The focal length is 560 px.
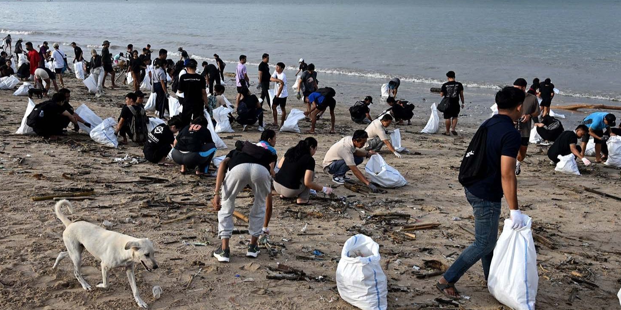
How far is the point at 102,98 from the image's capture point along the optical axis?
15.2 meters

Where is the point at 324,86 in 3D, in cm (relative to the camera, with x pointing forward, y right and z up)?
(2104, 50, 257)

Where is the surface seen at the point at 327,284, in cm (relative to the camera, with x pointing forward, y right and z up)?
(476, 14, -110)

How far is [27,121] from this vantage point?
9342 mm

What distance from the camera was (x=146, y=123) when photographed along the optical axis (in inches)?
380

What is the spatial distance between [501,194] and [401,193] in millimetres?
3489

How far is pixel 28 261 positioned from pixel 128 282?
101 centimetres

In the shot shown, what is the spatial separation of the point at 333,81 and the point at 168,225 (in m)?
17.1

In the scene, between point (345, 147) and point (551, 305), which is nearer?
point (551, 305)

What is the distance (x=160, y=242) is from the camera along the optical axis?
5334 millimetres

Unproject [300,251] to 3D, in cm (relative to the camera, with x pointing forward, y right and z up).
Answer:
(547, -10, -95)

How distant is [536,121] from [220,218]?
10176 millimetres

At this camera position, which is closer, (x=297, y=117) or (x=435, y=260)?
(x=435, y=260)

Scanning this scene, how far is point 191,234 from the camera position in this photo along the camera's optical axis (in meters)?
5.63

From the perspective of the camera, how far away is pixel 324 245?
5.67 metres

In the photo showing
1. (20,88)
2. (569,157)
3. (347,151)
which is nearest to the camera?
(347,151)

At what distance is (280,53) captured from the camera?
33.1 m

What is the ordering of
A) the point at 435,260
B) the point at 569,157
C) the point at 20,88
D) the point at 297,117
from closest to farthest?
the point at 435,260, the point at 569,157, the point at 297,117, the point at 20,88

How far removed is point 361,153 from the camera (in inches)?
309

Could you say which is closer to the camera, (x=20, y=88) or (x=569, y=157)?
(x=569, y=157)

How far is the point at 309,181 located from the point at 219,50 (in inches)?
1151

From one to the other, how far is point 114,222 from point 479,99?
15.2 metres

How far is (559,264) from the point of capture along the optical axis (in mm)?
5556
